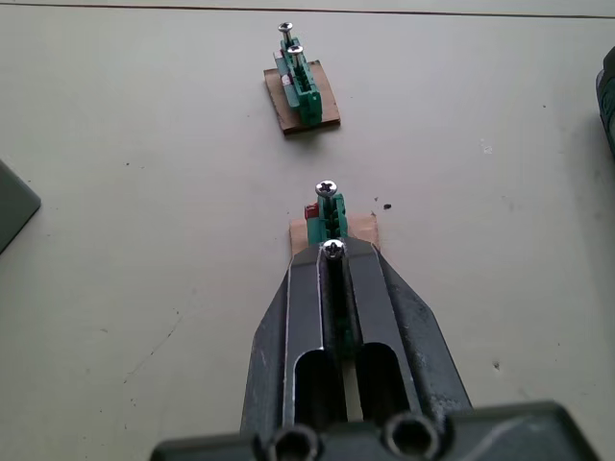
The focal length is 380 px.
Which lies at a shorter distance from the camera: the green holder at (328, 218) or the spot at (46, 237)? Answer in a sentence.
The green holder at (328, 218) is closest.
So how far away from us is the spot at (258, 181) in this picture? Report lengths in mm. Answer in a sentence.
The camera is 142 millimeters from the spot at (258, 181).
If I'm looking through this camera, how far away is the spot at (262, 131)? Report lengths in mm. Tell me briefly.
Close to 156 millimeters.
